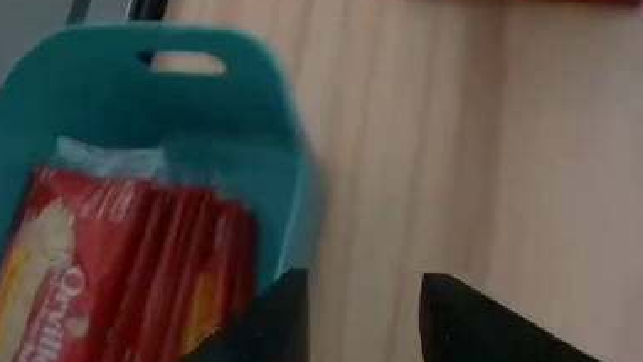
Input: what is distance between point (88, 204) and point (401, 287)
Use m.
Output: 0.181 m
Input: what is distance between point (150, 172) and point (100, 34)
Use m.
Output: 0.086 m
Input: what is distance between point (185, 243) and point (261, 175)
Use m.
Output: 0.084 m
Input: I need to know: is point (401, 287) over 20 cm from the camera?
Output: yes
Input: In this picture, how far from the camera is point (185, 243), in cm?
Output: 30.3 cm
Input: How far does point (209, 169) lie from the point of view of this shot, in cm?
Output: 38.3 cm
